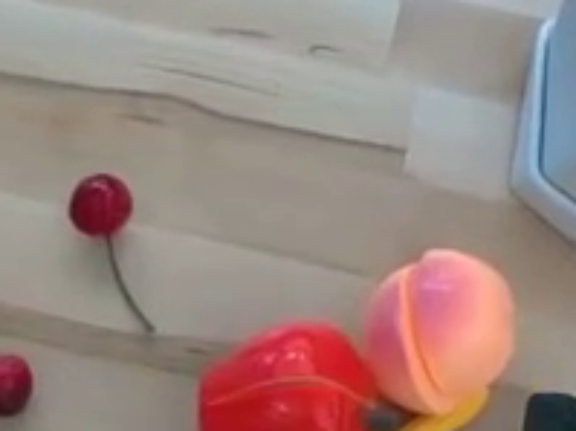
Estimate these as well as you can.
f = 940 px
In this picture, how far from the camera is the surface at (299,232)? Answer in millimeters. Close to 379 millimeters.
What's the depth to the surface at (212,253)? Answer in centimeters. Roughly 37.2 centimeters from the viewpoint.
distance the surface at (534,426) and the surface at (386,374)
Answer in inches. Around 8.7 inches, point to point.
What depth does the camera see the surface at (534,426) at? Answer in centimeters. I'd say 11.0 centimeters.
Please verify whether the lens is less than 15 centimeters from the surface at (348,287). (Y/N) N.
